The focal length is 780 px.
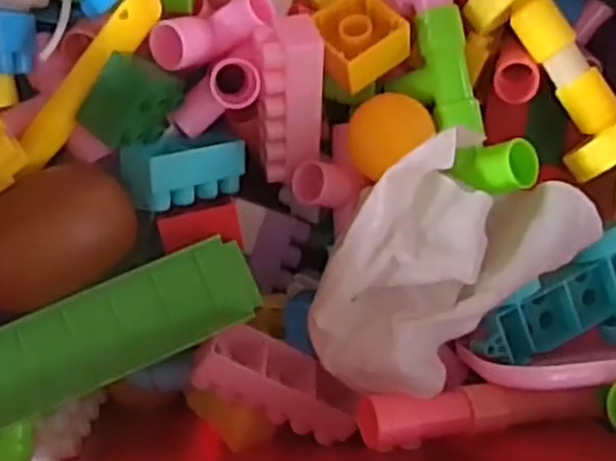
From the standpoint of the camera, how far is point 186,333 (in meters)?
0.30

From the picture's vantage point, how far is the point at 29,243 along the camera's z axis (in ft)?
0.95

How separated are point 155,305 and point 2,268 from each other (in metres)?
0.06

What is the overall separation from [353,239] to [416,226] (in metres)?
0.03

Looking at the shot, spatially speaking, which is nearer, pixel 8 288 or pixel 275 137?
pixel 8 288

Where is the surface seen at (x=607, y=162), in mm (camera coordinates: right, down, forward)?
(120, -27, 315)

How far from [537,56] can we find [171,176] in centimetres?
16.0

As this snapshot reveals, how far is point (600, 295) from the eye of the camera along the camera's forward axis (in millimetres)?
339

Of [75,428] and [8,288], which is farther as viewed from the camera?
[75,428]

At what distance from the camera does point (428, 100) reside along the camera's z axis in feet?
1.07

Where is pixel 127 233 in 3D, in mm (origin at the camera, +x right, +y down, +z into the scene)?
(-70, 1, 304)

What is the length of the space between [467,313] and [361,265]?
43 mm

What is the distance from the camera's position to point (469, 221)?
286mm

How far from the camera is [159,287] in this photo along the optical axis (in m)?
0.30

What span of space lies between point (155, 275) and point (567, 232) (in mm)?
159

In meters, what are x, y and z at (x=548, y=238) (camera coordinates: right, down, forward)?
(0.091, 0.003, 0.294)

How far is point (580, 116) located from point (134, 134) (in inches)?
7.21

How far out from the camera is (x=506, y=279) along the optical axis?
290 millimetres

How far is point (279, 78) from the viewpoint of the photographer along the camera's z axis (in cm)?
30.2

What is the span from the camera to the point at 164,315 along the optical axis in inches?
11.92
